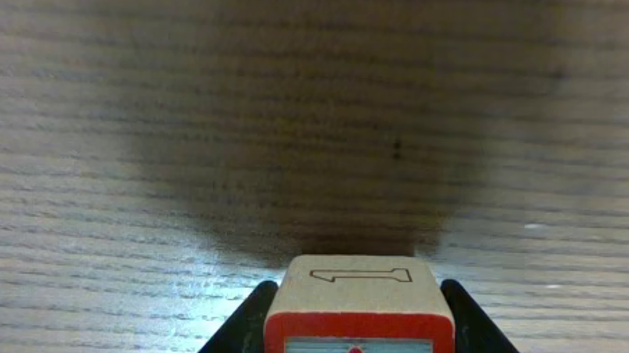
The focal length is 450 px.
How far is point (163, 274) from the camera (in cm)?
10.4
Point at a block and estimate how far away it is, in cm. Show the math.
Pixel: (361, 323)
Opposite edges: (265, 327), (452, 327)
Apparent size = 452 - 265 = 187 px
True size ≈ 3.0 cm
Distance from the camera = focal length * true size / apparent size = 450 * 3.0 / 187 = 7.2 cm
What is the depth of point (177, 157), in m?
0.098
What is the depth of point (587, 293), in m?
0.113
